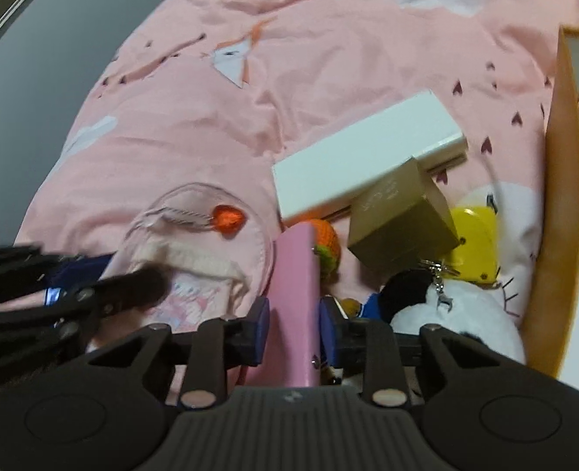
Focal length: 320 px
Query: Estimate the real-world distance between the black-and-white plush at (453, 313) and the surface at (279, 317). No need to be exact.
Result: 0.08 m
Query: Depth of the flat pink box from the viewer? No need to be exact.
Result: 0.16 m
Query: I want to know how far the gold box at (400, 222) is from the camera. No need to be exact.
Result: 0.18 m
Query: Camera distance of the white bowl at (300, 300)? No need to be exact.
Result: not in this picture
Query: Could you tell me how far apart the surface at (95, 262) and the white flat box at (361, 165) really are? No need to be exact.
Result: 0.19 m
